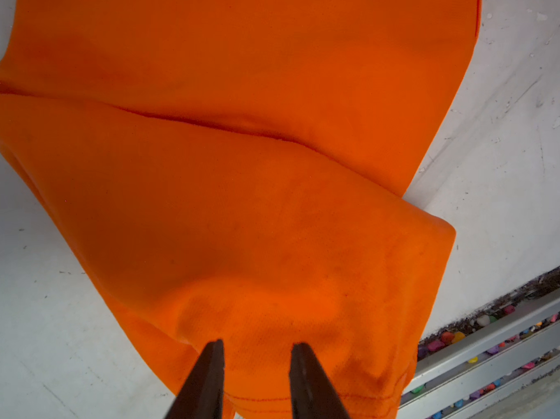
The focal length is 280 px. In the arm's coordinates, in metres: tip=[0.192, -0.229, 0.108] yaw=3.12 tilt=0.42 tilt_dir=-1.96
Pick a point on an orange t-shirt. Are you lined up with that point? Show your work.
Orange t-shirt: at (214, 105)
Where the gripper would land: (240, 269)
Offset right in the picture ≈ -0.015 m
Offset up in the picture ≈ 0.097 m
Picture right, in the arm's axes = (cos(yaw), sin(yaw)) = (cos(3.12), sin(3.12)) = (-1.000, 0.022)
Picture up, in the arm's axes = (-sin(yaw), cos(yaw)) = (-0.022, -1.000)
Move = offset right × picture right + offset up × picture up = -0.015 × (-1.000, 0.022) + 0.097 × (-0.022, -1.000) = (0.013, -0.097) m
New position = tip + move = (0.192, -0.229) + (0.013, -0.097) = (0.205, -0.326) m
Distance to move = √(0.013² + (-0.097)²) = 0.098 m
Lined up (within 0.02 m)? 0.098 ≥ 0.02, so no
